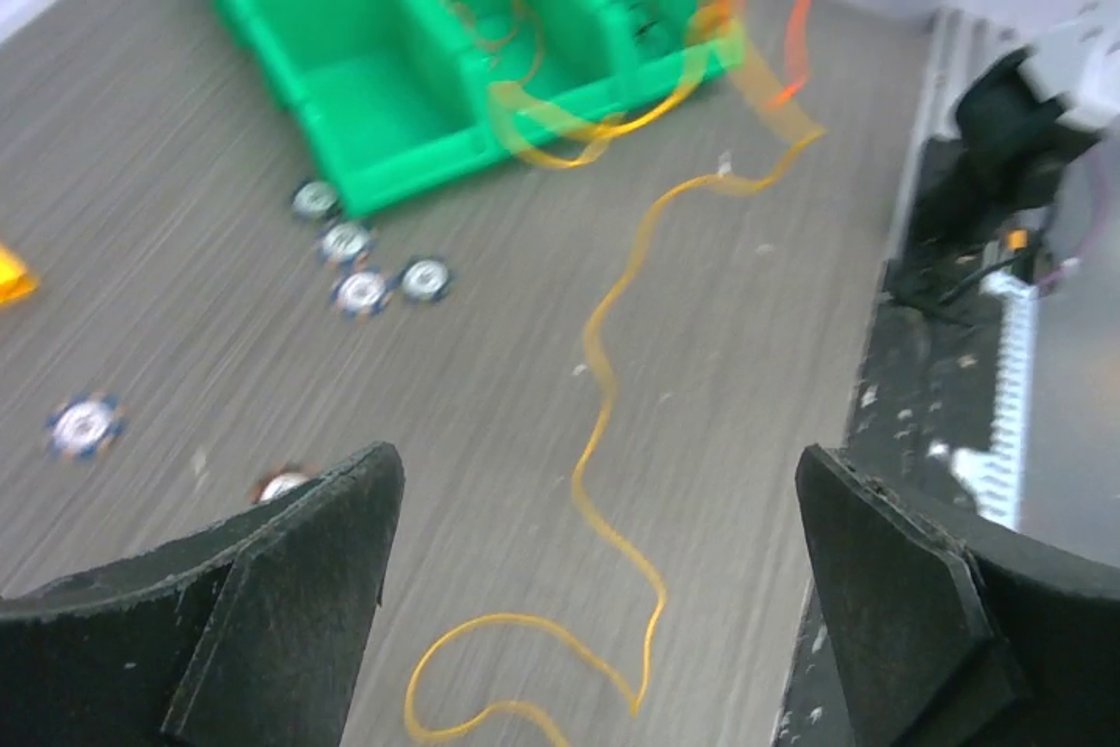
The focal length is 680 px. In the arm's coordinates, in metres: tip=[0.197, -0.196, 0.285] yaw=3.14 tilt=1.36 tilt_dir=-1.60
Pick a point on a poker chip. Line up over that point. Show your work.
Poker chip: at (84, 427)
Where the gripper would land: (543, 626)
Error right in the image ~ -0.278 m
Error up in the image ~ 0.106 m
Image right, in the arm's axes = (cos(yaw), sin(yaw)) = (cos(3.14), sin(3.14)) = (-1.000, 0.002)
Image up, in the arm's axes = (-sin(yaw), cos(yaw)) = (-0.002, -1.000)
Move = error right * image right + error up * image up = -0.278 * (-1.000, 0.002) + 0.106 * (-0.002, -1.000) = (0.278, -0.107) m
Goal = tip + move = (0.197, -0.196) + (0.278, -0.107) = (0.475, -0.303) m
Length of the move = sqrt(0.278**2 + (-0.107)**2) = 0.298 m
Lined up to begin with (within 0.02 m)? 0.298 >= 0.02, so no
